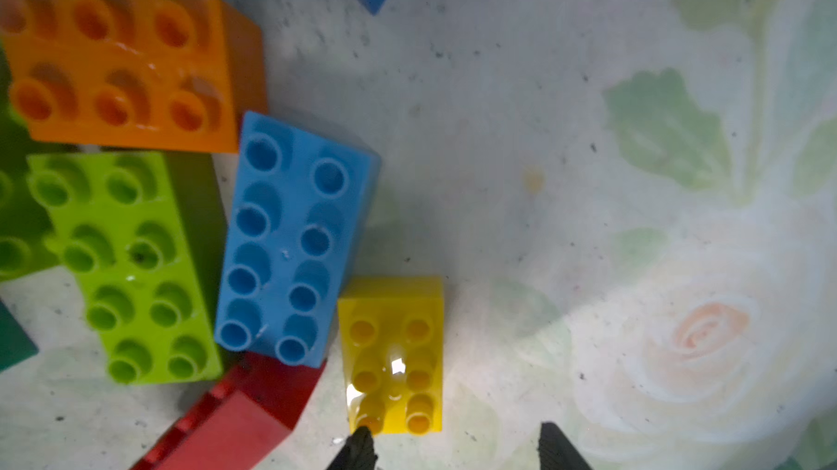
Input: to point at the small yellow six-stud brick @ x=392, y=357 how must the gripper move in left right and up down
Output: 0.019m left, 0.016m up
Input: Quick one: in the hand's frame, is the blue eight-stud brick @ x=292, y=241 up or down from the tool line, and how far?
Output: 0.052m up
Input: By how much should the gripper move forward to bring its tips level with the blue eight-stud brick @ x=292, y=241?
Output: 0.018m
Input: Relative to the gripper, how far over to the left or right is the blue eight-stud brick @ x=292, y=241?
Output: 0.045m left
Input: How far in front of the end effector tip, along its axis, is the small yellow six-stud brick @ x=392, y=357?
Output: 0.015m
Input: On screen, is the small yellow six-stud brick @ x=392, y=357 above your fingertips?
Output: yes
